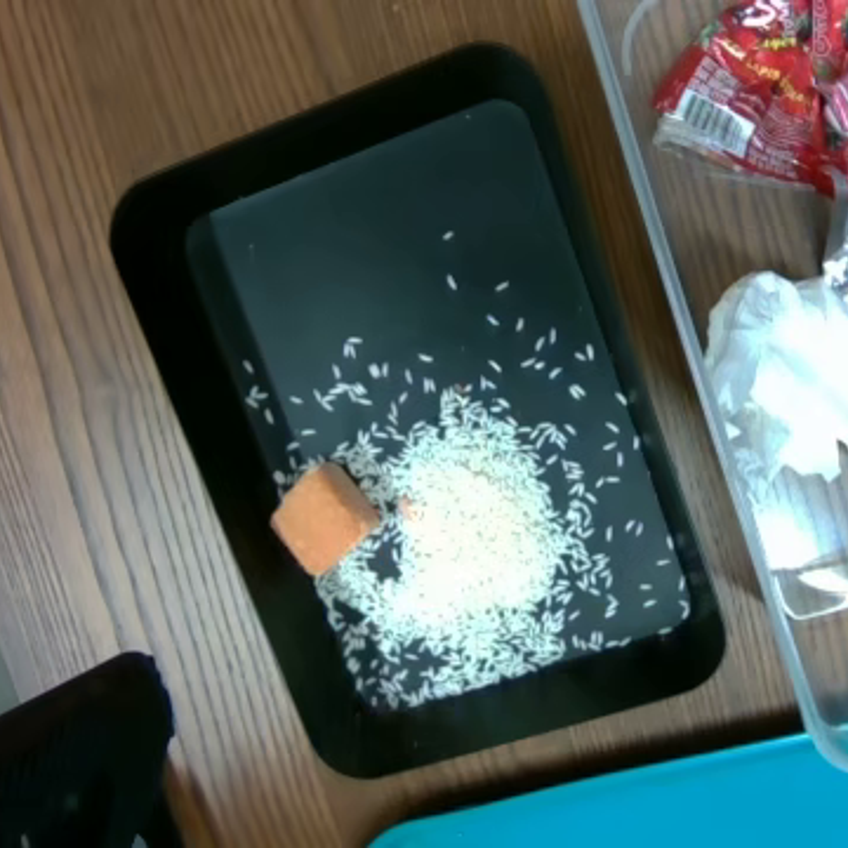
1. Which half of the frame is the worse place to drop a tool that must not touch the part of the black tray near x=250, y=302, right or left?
Left
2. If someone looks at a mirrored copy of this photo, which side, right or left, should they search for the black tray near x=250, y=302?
Right
